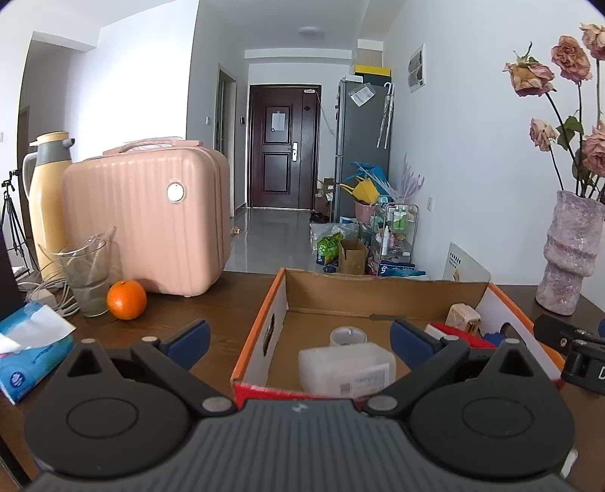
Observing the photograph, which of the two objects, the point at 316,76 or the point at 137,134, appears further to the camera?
the point at 316,76

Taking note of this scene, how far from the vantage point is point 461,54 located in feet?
3.46

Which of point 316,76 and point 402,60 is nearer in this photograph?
point 402,60

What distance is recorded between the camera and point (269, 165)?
452.6cm

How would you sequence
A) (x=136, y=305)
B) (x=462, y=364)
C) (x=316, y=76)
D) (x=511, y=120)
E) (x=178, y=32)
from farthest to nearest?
1. (x=316, y=76)
2. (x=178, y=32)
3. (x=511, y=120)
4. (x=136, y=305)
5. (x=462, y=364)

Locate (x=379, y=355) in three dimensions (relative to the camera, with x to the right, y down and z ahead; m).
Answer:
(0.076, 0.100, 0.253)

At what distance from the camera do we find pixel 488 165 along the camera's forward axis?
1007mm

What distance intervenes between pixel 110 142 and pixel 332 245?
99.95 inches

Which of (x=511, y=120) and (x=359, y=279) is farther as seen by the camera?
(x=511, y=120)

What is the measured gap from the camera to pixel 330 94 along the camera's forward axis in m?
4.04

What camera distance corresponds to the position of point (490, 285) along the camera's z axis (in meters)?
0.36

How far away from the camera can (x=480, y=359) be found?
0.08 m

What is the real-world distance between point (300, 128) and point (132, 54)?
2884 mm

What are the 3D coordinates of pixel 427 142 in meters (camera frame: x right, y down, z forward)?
(0.876, -0.766, 1.723)

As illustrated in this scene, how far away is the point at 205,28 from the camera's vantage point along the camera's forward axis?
2136 mm

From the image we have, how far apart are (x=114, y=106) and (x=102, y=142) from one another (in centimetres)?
41.1

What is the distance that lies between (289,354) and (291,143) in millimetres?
4488

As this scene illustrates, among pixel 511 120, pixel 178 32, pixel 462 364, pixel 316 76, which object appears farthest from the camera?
pixel 316 76

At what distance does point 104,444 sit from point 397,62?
3.07 metres

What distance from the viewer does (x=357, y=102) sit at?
2565 mm

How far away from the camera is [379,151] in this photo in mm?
2742

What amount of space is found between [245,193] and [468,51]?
4.11 meters

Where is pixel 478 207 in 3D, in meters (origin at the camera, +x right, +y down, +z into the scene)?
(0.819, -0.209, 1.114)
